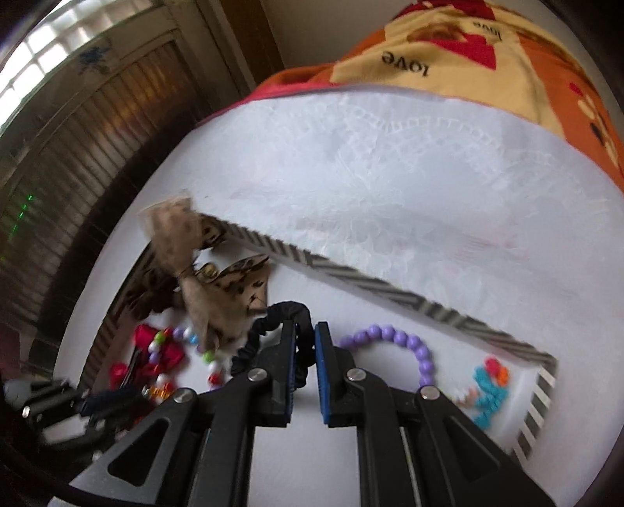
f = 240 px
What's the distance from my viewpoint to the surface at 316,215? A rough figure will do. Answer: 7 in
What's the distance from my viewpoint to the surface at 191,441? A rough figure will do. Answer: 2 in
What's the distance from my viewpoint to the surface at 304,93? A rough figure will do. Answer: 8 in
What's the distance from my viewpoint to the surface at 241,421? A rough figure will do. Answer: 2 in
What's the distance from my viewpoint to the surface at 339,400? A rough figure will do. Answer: 3 in
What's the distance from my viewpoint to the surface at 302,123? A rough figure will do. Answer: 8 in
